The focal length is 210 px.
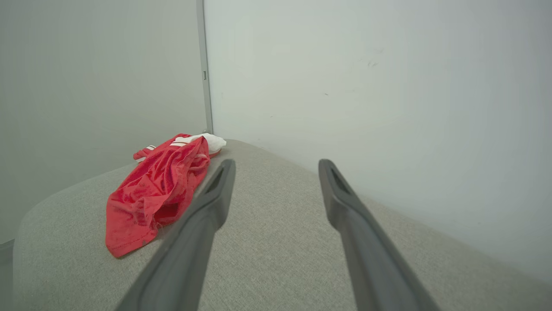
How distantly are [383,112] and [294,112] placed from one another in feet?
0.877

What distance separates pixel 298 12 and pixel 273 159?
1.377ft

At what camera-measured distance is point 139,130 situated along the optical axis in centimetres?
82.2

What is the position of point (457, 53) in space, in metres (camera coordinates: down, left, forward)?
(-0.192, -0.352, 0.388)

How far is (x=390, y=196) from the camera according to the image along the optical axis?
0.543m

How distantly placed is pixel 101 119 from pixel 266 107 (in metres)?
0.576

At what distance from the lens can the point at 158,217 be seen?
312 millimetres

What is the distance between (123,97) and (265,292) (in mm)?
815

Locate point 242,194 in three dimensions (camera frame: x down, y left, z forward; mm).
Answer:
(78, 62, 401)

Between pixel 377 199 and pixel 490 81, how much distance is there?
0.348 m

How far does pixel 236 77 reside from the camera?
2.738 feet

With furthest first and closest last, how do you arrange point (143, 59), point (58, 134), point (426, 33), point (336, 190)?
1. point (143, 59)
2. point (58, 134)
3. point (426, 33)
4. point (336, 190)

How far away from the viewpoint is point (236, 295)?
0.238m

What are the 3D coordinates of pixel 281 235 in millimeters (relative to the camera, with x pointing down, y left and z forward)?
(123, -11, 317)

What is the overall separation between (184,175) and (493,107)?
22.68 inches

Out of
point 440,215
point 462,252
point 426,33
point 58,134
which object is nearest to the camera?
point 462,252

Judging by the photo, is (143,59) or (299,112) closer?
(299,112)

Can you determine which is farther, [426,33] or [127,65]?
[127,65]

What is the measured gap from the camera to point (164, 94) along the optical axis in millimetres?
843

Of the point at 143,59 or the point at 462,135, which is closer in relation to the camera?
the point at 462,135

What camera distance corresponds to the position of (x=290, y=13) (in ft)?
1.979

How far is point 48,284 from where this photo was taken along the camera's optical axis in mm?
248

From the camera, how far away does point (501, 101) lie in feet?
1.189
